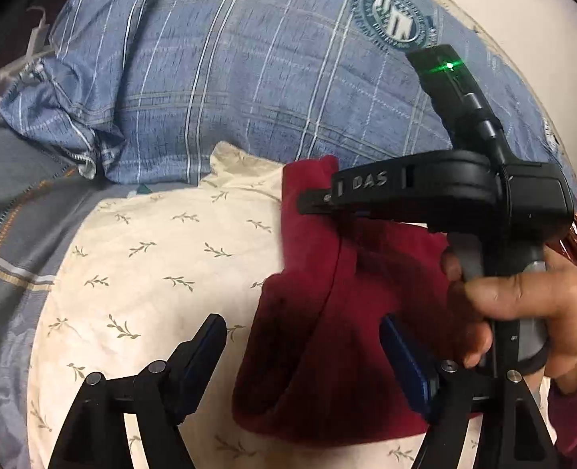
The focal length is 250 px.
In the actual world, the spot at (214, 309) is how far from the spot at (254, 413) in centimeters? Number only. 8
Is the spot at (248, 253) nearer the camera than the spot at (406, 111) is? Yep
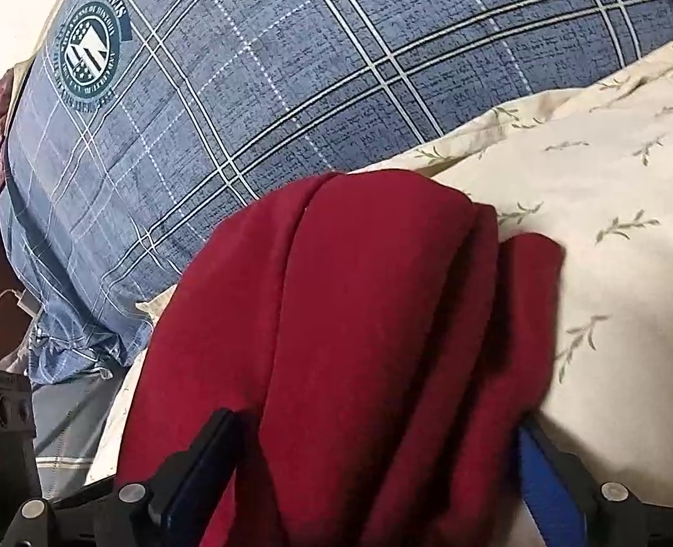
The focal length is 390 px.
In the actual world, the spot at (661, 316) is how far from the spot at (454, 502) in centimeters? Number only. 8
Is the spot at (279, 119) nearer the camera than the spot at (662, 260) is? Nope
